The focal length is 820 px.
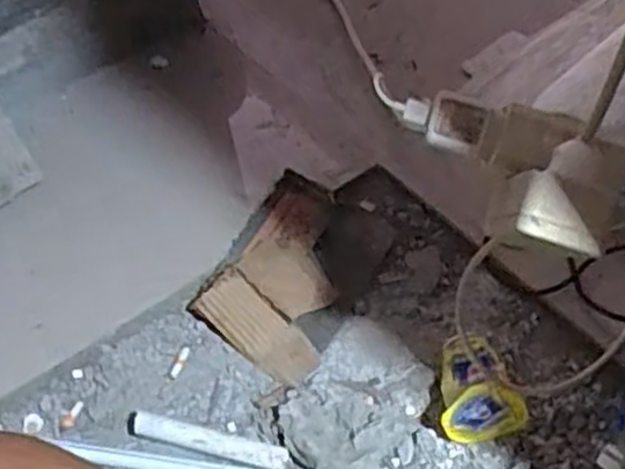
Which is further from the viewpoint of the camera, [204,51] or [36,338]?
[204,51]

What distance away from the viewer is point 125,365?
828 mm

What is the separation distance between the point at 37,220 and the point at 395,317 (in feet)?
1.37

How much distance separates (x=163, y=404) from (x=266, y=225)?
8.55 inches

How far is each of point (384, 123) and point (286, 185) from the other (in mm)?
176

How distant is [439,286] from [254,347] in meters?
0.20

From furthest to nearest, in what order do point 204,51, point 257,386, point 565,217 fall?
point 204,51 > point 257,386 > point 565,217

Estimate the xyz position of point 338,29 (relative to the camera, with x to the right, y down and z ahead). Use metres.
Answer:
(0.037, -0.286, 1.150)

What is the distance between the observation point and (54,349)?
0.83 metres

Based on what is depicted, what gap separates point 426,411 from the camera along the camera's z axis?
75.9 centimetres

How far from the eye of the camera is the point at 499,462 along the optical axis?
2.391ft

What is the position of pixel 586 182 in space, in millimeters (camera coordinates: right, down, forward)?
(164, -31, 486)

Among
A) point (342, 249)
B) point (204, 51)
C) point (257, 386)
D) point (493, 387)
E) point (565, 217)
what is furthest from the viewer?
point (204, 51)

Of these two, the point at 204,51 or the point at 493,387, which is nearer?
the point at 493,387

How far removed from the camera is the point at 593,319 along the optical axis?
0.78 m

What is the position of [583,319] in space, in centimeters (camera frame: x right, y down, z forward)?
(26.4, 8.2, 78.8)

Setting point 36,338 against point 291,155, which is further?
point 291,155

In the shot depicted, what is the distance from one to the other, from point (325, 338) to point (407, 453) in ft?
0.50

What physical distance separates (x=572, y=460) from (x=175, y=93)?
27.11 inches

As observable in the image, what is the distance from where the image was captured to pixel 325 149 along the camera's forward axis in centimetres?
96.6

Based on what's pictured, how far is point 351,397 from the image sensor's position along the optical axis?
0.77m

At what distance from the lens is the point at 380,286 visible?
34.02 inches

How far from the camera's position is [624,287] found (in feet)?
2.57
